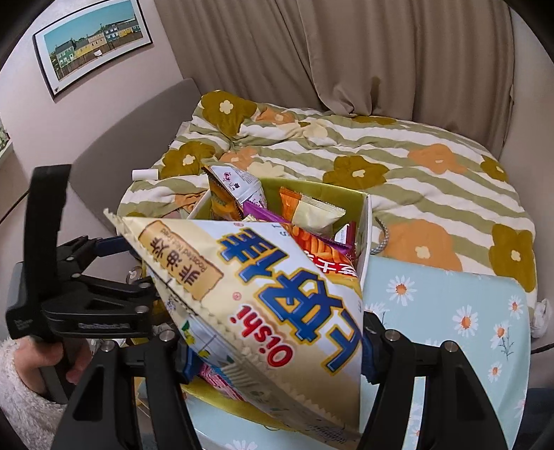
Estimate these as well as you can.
> i need the depth for the snack bin at <365, 222>
(in cm) Leave out the unit.
25.2
> Estimate the real-world distance between the cream Oishi bag at <264, 306> and the snack bin at <365, 222>. (in cm) Leave out the unit.
21.9
> Quick one: the cream Oishi bag at <264, 306> or the point at <272, 191>, which is farther out from the camera?
point at <272, 191>
> What's the camera depth reading for the point at <433, 315>, in cm? Leave out the unit.
24.4
> From this vantage point, how far off is the point at <168, 98>, in cm? Leave out the unit.
100.0
> Give the depth of the point at <131, 100> relative to the camera. (in cm) Leave out the unit.
83.0
> Compute the depth of the point at <369, 136> in camera coordinates. (in cm) Leave out the unit.
84.2
> Is the point at <279, 121> less than 60 cm from the camera? Answer yes or no.
no
